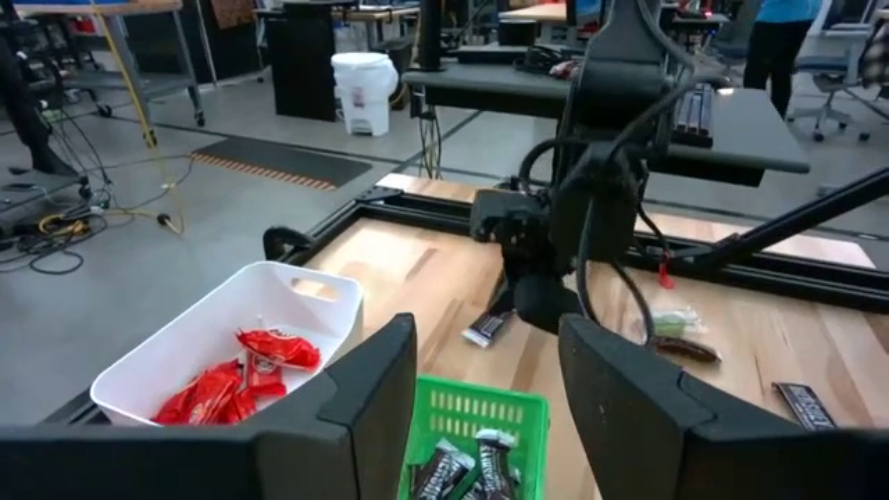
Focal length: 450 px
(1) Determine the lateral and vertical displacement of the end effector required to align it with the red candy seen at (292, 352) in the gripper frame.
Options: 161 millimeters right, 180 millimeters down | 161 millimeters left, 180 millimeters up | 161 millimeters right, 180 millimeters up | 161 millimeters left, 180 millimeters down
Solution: 161 millimeters left, 180 millimeters down
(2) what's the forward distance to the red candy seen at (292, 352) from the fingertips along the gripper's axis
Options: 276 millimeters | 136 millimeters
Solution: 276 millimeters
